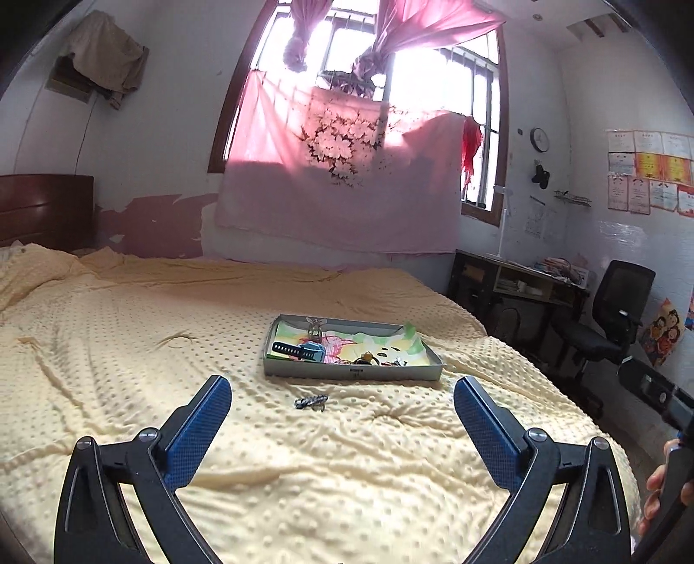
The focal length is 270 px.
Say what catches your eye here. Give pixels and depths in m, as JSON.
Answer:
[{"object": "grey tray", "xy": [353, 375], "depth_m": 0.468}, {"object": "yellow dotted bed cover", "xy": [130, 348], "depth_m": 0.413}]

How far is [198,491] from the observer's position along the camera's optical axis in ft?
0.634

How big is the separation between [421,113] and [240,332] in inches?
59.91

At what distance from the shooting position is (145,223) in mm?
1206

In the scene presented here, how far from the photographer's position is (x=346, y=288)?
1208mm

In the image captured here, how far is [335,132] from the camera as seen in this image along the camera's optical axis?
122.9cm

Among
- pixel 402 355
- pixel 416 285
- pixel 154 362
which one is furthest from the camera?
pixel 416 285

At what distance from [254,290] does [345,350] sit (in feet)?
2.014

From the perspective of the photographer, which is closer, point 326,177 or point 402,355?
point 402,355

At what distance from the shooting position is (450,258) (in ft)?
4.902

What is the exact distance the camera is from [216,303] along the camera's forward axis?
29.64 inches

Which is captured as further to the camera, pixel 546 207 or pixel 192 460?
pixel 546 207

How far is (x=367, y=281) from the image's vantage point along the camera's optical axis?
1203 mm

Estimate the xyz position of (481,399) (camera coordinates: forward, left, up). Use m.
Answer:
(0.086, -0.052, -0.037)

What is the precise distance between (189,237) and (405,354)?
51.02 inches

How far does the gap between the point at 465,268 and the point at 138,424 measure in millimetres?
1541

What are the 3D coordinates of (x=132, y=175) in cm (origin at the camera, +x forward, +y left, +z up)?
(108.9, 126.4, 76.3)

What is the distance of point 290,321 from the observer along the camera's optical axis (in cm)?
67.9
